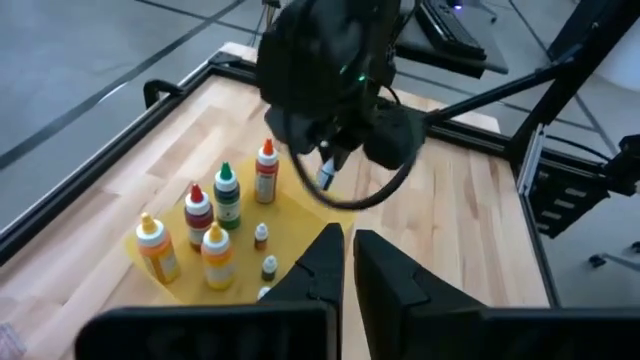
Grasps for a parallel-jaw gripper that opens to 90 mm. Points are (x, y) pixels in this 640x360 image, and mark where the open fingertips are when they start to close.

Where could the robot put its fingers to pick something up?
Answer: [[253, 162], [281, 157]]

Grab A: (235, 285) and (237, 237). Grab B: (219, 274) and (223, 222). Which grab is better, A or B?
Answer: B

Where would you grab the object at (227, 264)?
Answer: [[195, 249], [236, 246]]

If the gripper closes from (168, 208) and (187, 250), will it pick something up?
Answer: No

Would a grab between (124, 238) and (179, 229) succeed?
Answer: Yes

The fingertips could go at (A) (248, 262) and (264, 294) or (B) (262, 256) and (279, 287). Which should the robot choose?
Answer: B

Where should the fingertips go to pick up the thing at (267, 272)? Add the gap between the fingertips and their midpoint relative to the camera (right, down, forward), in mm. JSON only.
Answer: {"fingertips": [[255, 268], [283, 276]], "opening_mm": 38, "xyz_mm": [-71, 118, 428]}

